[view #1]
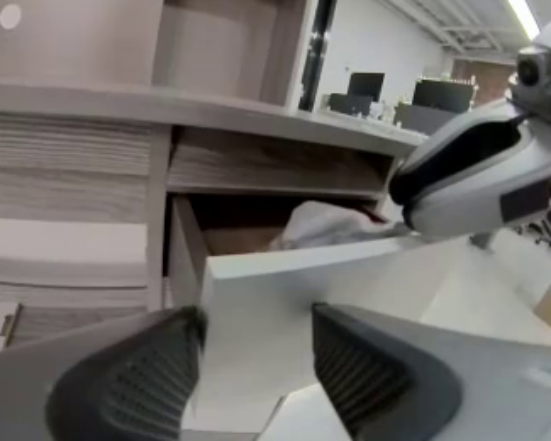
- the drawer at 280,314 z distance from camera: 0.12 meters
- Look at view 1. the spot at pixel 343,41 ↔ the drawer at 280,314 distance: 3.99 meters
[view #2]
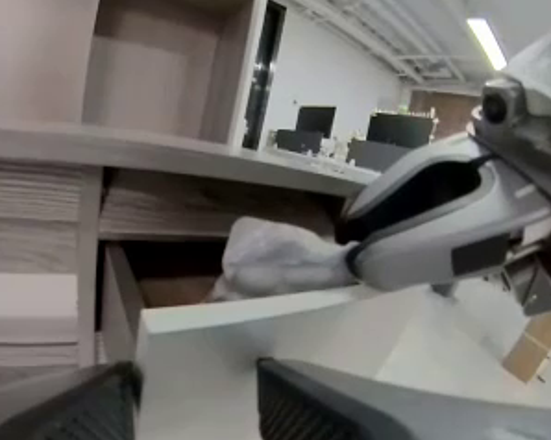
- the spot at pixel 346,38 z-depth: 3.87 meters
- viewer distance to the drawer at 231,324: 0.09 meters
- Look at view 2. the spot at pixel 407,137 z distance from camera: 2.25 meters
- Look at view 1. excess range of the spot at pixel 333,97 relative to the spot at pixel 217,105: 3.01 meters
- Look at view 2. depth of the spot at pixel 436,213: 0.14 meters
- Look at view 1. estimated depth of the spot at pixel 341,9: 2.78 meters
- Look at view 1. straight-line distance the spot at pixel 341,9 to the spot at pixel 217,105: 4.01 meters
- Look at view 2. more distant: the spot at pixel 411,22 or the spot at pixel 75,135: the spot at pixel 411,22
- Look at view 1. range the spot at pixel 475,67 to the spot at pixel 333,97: 3.18 meters
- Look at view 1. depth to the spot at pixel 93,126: 0.11 meters
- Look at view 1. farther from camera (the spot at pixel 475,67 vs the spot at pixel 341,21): the spot at pixel 475,67
